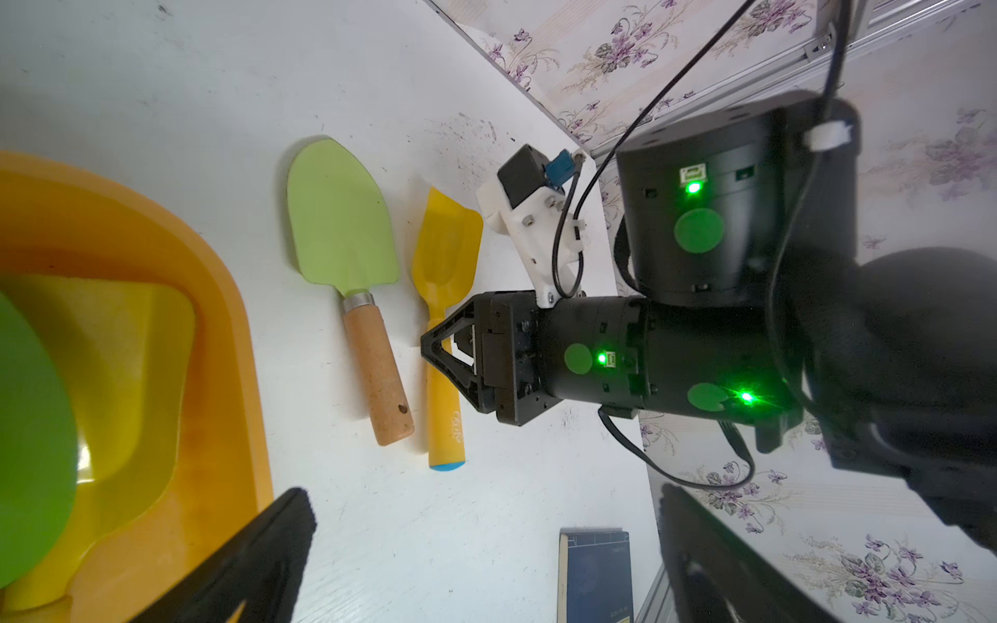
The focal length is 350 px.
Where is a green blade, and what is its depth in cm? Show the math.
Location: (340, 224)
Edges: (324, 139), (353, 290)
Apparent span = √((353 − 324)² + (290 − 139)²) = 154 px
Real span ≈ 9.9 cm
Distance from the camera = focal length × real span ÷ apparent span = 350 × 9.9 ÷ 154 = 22.5 cm
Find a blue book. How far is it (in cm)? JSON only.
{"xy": [593, 563], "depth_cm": 40.5}
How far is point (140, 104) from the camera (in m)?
0.168
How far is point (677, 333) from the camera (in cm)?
14.1
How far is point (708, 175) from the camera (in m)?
0.109
